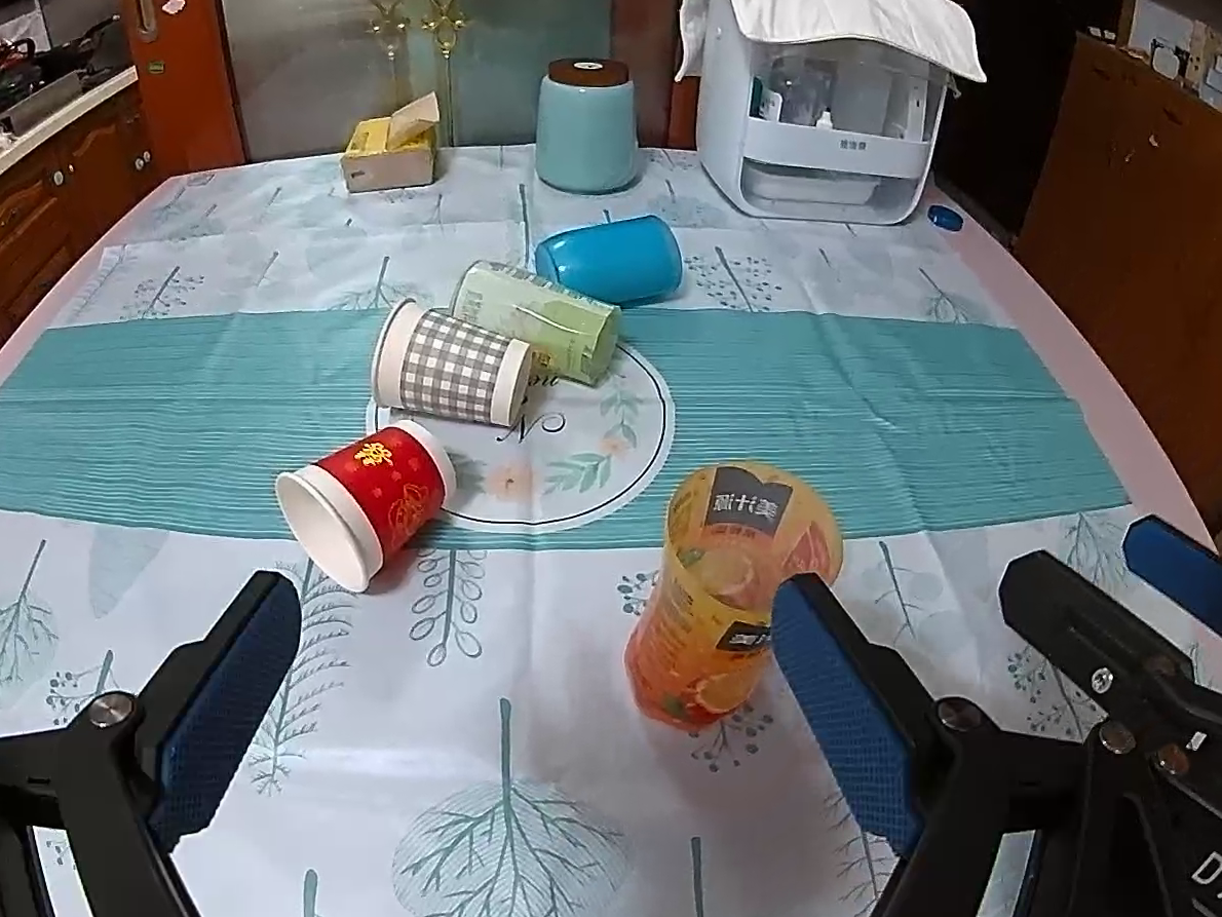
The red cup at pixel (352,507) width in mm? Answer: 60
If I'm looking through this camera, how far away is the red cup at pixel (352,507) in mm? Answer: 290
